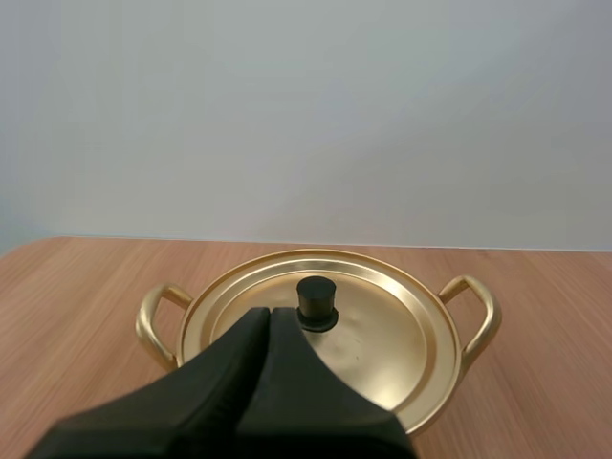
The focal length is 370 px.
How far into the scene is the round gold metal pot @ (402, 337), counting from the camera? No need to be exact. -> That's 0.22 m.
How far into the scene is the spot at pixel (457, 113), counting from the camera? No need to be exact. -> That's 0.37 m.
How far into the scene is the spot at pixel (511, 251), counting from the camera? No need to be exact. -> That's 0.45 m.
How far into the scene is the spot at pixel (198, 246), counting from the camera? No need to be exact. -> That's 0.44 m.
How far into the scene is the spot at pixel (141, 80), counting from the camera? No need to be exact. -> That's 0.36 m.
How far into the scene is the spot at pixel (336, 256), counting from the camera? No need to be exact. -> That's 0.29 m.
